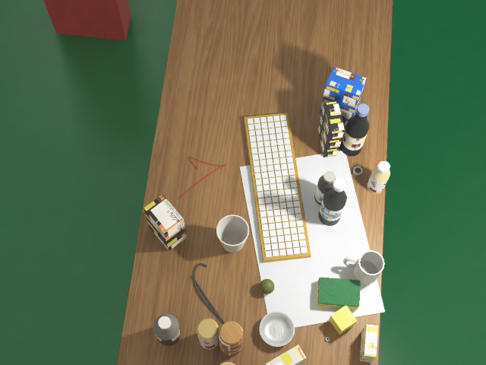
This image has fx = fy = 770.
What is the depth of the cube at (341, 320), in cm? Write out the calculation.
Actual span ≈ 5.6 cm
Endpoints: (334, 325), (352, 313)
Span in the image = √((352 - 334)² + (325 - 313)²) = 22 px
Depth = focal length × actual span / span in the image = 770 × 5.6 / 22 = 196.0 cm
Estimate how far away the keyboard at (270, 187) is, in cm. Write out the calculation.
Actual span ≈ 13.1 cm
Endpoints: (253, 190), (299, 184)
Span in the image = √((299 - 253)² + (190 - 184)²) = 46 px
Depth = focal length × actual span / span in the image = 770 × 13.1 / 46 = 219.3 cm
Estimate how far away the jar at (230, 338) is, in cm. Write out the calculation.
Actual span ≈ 5.6 cm
Endpoints: (219, 338), (242, 338)
Span in the image = 242 - 219 = 23 px
Depth = focal length × actual span / span in the image = 770 × 5.6 / 23 = 187.5 cm
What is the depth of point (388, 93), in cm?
227.2
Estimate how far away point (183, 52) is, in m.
2.320
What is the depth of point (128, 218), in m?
3.106
